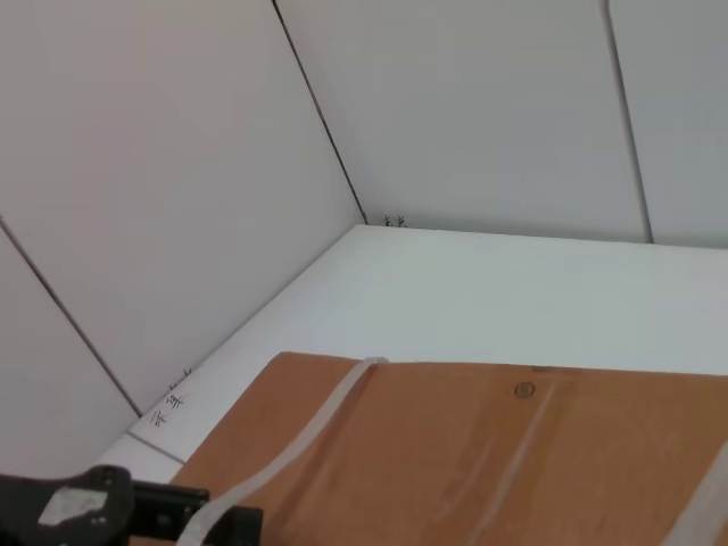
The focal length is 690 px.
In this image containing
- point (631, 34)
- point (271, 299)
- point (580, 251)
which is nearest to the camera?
point (631, 34)

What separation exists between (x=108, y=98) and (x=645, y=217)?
0.559 m

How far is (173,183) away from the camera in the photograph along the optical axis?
800mm

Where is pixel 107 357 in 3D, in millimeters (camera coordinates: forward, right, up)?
(782, -297, -94)

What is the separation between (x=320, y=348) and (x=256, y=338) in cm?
11.9

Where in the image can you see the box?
(512, 455)

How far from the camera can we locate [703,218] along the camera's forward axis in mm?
619

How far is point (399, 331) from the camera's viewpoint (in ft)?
2.393

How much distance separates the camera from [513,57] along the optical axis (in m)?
0.648

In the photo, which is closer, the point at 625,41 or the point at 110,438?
the point at 625,41

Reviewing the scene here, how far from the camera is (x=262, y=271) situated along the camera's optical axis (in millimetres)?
910

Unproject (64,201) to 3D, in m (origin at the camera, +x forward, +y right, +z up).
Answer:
(0.719, -0.318, 0.075)

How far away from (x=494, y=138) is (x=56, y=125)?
44.9cm

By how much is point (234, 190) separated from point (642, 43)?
1.633 ft

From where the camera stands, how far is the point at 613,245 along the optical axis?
0.702m

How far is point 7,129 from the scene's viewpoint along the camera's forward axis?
0.671 metres

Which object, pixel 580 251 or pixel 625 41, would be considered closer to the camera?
pixel 625 41

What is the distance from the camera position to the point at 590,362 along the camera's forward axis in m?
0.576
